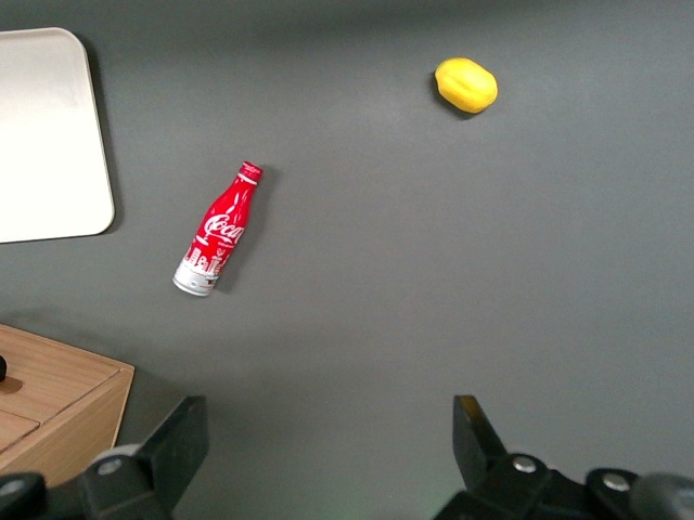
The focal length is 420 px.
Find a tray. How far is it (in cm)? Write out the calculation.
Pixel: (49, 130)
Opposite edges: (57, 28), (57, 237)
Span in the image = 237 - 28 = 209 px
Physical span ≈ 27.4 cm
Distance = focal length × physical span / span in the image = 420 × 27.4 / 209 = 55.1 cm
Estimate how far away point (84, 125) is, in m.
0.555
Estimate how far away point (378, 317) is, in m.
0.600
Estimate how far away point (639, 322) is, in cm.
60.1
